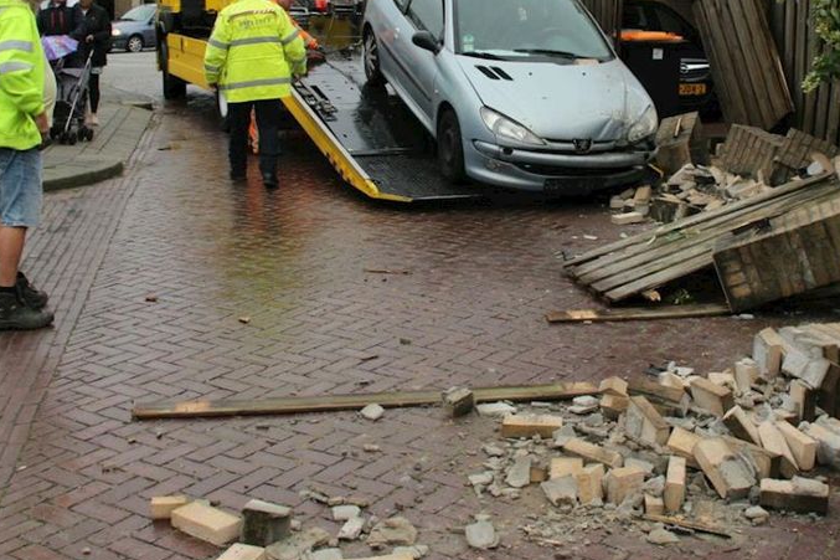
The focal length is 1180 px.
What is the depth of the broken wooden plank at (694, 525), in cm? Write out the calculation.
Edge pixels: (648, 518), (733, 537)
Physical span ≈ 30.2 cm
Span in the image = √((733 − 648)² + (537 − 518)²) = 87 px
Distance from the camera = focal length × physical span ÷ span in the image = 1180 × 30.2 ÷ 87 = 409.6 cm
